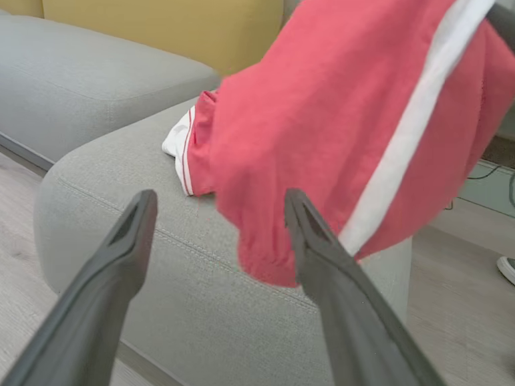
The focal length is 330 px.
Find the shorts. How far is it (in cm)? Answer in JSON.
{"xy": [338, 111], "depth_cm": 16.5}
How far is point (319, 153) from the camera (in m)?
0.162
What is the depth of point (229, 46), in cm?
117.9
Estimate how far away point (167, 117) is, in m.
0.671
